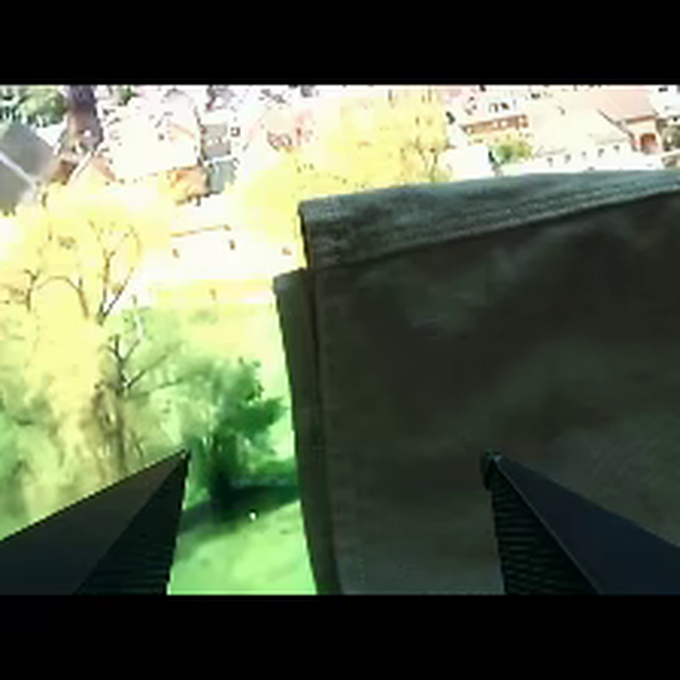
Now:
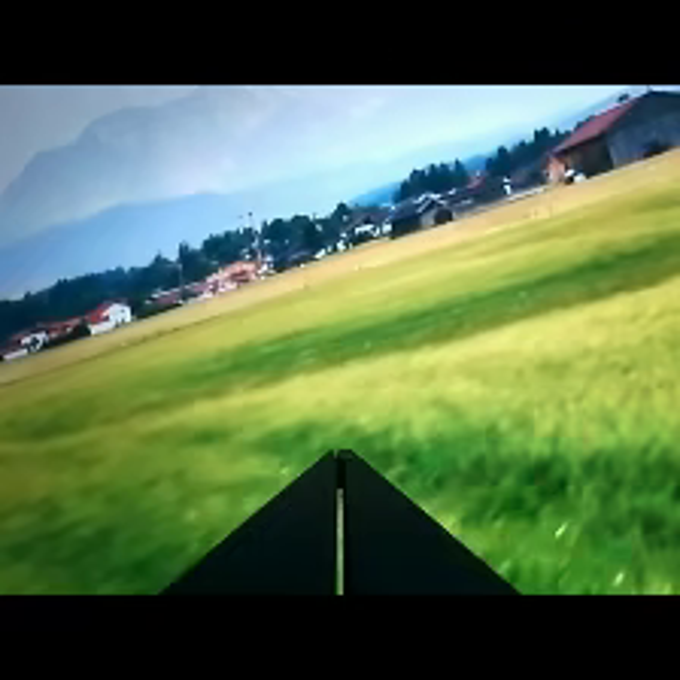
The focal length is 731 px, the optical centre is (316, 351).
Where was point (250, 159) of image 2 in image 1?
out of view
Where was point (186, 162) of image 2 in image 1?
out of view
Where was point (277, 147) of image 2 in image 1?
out of view
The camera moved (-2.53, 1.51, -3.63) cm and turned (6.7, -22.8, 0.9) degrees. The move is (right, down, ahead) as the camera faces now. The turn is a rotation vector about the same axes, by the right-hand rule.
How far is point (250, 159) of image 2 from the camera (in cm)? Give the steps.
Match in image 1: out of view, so can't triangulate
Depth by eye ~ 46.6 cm
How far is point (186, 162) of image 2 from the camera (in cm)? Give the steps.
Match in image 1: out of view, so can't triangulate
Depth by eye ~ 47.8 cm
